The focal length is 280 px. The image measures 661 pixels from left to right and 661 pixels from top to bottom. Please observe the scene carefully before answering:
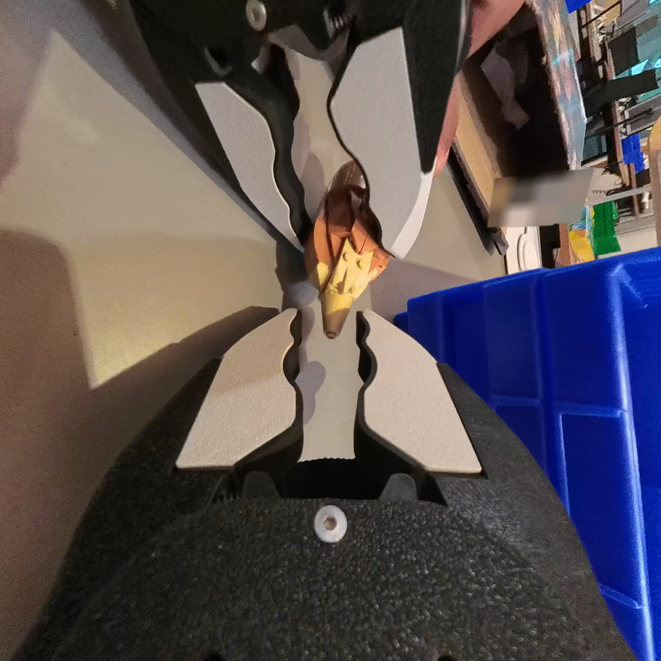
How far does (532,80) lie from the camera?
398 millimetres

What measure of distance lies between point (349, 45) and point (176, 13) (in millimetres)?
52

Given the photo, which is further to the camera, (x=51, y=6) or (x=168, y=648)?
(x=51, y=6)

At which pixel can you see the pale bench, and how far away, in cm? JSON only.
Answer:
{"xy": [143, 232], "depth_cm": 12.0}

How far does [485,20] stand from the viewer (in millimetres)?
96

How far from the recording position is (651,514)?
0.25m

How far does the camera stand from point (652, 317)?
0.29 metres

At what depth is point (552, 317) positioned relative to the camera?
133mm

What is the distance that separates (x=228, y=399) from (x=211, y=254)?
0.289ft

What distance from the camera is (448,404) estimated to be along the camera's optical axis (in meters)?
0.08

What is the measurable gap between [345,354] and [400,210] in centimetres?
10.2

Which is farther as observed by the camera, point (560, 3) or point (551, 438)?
point (560, 3)

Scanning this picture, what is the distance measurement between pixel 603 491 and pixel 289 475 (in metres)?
0.15

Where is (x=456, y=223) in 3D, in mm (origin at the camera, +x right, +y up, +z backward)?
(141, 120, -310)

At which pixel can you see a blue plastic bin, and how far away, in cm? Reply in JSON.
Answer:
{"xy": [536, 375], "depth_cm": 13.7}

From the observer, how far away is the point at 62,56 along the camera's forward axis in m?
0.11

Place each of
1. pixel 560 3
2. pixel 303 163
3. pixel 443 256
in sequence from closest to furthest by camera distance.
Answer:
pixel 303 163
pixel 443 256
pixel 560 3

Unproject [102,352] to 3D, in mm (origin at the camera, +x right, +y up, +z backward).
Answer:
(-90, -9, -109)

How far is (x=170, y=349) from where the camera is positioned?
0.12 meters
